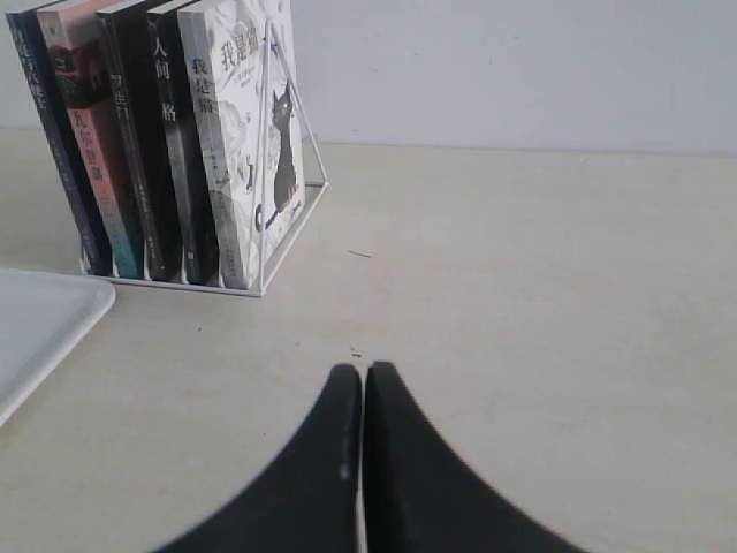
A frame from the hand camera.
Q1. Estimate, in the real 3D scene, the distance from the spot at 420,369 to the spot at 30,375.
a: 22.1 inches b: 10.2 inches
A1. b

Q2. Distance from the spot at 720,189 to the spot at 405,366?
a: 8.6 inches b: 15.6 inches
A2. b

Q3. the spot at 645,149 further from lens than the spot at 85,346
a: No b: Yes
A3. b

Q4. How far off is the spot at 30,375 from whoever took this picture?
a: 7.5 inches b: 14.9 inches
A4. b

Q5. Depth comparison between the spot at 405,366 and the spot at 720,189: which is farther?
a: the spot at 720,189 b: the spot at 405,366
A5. a

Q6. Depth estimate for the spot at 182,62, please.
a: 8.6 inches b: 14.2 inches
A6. b

